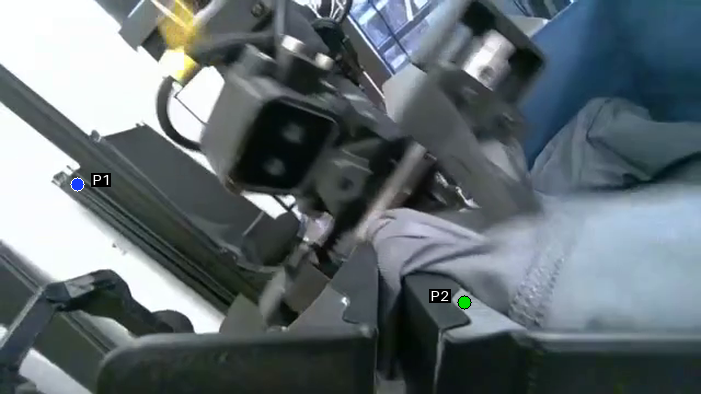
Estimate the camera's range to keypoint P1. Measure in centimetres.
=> ~242 cm
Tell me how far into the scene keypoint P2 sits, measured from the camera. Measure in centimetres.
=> ~7 cm
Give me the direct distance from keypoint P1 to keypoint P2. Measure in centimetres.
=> ~305 cm
